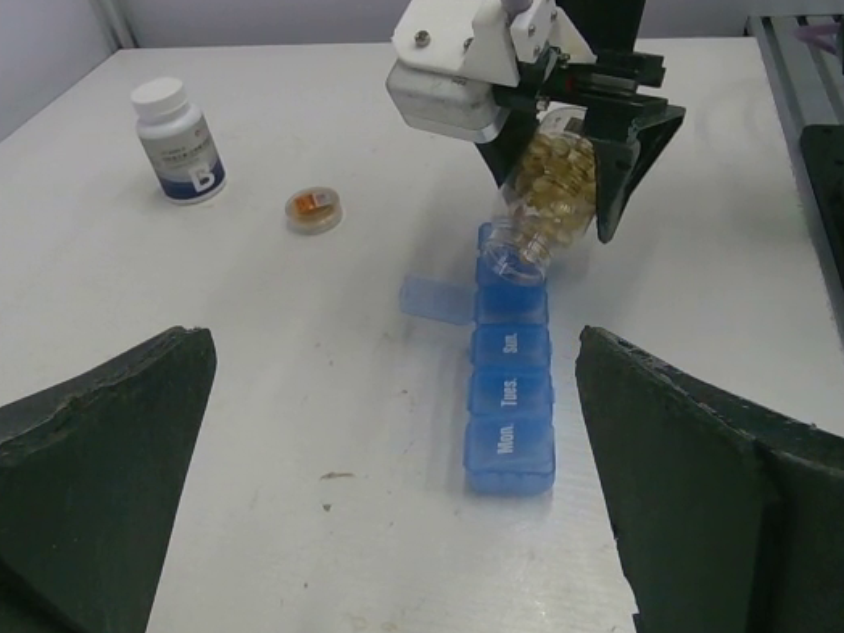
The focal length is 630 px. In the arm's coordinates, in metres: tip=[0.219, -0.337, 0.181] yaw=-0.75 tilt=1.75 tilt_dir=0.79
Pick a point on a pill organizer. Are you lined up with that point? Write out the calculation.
Pill organizer: pixel (511, 390)
Where the gripper would land if lowered straight down: (453, 615)
Error right in the picture ≈ 0.036 m
Error up in the picture ≈ 0.088 m
Picture right, in the arm's axes = (cos(yaw), sin(yaw)) = (cos(-0.75), sin(-0.75)) = (0.732, -0.682)
Picture up, in the arm's axes = (-sin(yaw), cos(yaw)) = (0.682, 0.732)
Move = error right * picture right + error up * picture up = 0.036 * (0.732, -0.682) + 0.088 * (0.682, 0.732) = (0.086, 0.040) m
New position = tip + move = (0.219, -0.337) + (0.086, 0.040) = (0.305, -0.297) m
Distance to move = sqrt(0.086^2 + 0.040^2) = 0.095 m
Lined up (within 0.02 m)? 0.095 >= 0.02, so no
